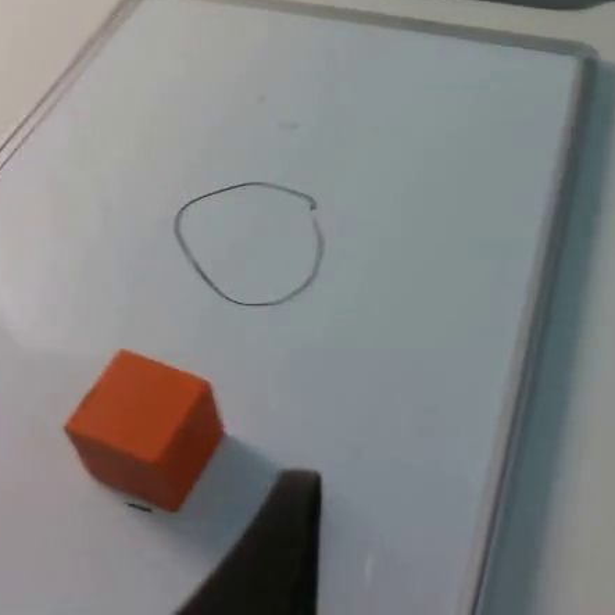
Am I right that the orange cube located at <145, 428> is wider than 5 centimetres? Yes.
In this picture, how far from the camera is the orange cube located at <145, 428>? Approximately 38.6 centimetres.
